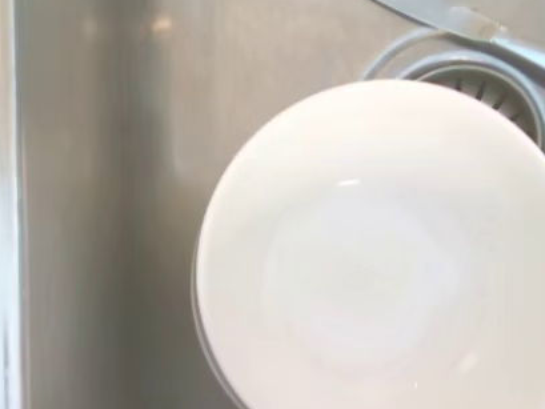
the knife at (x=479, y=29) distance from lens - 426 mm
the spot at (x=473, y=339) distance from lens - 330 mm
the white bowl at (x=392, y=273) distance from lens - 340 mm
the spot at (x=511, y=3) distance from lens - 429 mm
